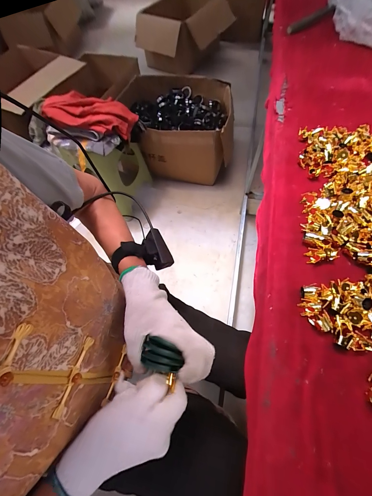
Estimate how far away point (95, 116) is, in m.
0.904
